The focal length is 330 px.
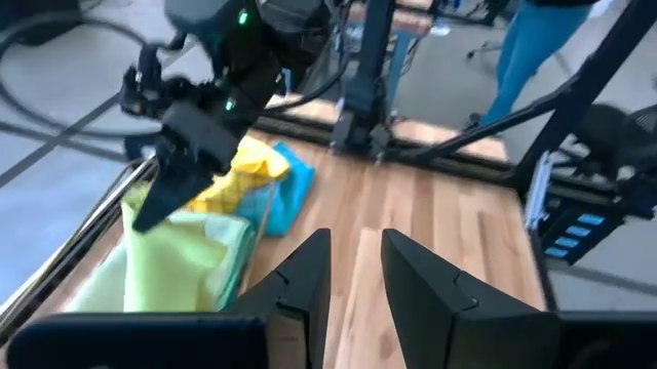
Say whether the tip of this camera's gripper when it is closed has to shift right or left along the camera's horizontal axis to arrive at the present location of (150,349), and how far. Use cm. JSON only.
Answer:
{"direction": "left", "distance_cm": 2.9}

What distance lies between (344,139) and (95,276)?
0.513m

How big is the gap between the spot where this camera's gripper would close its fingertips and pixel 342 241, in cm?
48.4

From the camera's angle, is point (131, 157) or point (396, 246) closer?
point (396, 246)

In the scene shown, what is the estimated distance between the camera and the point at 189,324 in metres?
0.034

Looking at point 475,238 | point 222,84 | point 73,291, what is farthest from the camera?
point 475,238

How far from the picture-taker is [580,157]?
173.5 cm

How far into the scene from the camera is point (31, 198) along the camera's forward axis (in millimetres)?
1579

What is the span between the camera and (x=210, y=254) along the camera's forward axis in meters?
0.372

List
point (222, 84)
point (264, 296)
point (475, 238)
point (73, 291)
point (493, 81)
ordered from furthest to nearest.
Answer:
point (493, 81) → point (475, 238) → point (73, 291) → point (222, 84) → point (264, 296)

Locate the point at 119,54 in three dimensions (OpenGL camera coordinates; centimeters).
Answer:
(-167.8, 105.5, -261.1)

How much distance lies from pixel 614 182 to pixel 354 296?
66.5 cm

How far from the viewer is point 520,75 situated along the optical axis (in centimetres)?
196.6

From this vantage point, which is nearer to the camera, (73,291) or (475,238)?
(73,291)

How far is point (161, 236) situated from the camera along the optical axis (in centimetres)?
34.2

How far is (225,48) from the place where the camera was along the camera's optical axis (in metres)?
0.274

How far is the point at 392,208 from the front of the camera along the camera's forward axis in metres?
0.657

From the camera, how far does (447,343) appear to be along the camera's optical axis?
62 millimetres

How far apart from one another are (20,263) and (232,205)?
4.515 feet

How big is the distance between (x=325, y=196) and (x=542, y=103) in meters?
0.429

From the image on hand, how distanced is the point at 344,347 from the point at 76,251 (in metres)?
0.428

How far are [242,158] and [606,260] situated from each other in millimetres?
2025

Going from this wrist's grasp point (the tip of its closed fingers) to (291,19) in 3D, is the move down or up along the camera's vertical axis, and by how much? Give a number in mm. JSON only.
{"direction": "up", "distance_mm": 159}

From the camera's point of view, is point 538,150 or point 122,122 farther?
point 122,122

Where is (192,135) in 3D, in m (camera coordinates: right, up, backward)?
(-0.119, 0.044, -0.285)

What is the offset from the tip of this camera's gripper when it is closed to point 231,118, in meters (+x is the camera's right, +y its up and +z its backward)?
(-0.101, 0.082, -0.194)

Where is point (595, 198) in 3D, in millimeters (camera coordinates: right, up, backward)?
(578, -24, -716)
